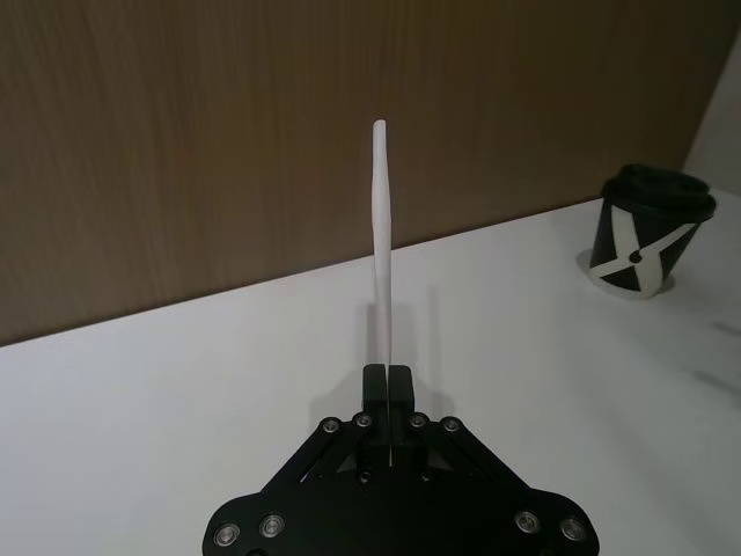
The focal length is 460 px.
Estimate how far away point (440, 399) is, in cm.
31.1
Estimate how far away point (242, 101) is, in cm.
34.0
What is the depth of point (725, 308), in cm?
42.9
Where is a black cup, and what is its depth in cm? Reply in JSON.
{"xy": [654, 209], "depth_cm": 37.4}
